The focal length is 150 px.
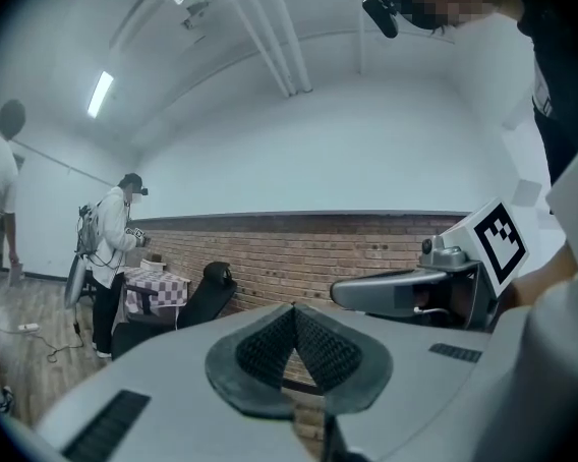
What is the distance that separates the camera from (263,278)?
3.940 ft

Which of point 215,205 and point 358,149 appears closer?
point 358,149

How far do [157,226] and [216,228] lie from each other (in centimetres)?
132.4

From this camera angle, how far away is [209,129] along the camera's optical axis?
5.642 feet

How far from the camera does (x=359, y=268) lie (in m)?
0.986

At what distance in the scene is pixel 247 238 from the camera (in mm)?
1320

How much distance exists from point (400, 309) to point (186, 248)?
194.0cm

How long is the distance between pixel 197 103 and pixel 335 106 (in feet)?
6.748

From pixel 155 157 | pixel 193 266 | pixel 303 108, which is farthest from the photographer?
pixel 155 157

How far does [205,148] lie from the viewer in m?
1.640

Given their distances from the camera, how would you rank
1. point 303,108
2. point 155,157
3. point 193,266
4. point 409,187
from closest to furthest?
1. point 409,187
2. point 303,108
3. point 193,266
4. point 155,157

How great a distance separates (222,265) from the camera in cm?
110.3

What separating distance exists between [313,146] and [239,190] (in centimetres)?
73.0

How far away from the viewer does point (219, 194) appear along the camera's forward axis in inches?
53.64

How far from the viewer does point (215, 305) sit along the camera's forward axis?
0.907 m

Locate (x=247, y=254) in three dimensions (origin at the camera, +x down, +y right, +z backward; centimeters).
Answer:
(20.5, -35.3, -128.7)

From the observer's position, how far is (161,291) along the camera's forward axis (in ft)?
3.676

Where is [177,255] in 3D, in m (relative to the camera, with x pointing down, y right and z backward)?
(0.303, -1.335, -1.609)

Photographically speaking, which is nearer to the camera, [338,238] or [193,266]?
[338,238]

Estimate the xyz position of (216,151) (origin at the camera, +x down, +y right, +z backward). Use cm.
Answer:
(-90.4, -82.8, -153.6)

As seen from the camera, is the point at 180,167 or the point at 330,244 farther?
the point at 180,167

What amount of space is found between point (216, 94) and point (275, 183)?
186.8 centimetres

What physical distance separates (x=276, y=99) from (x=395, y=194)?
1.620m
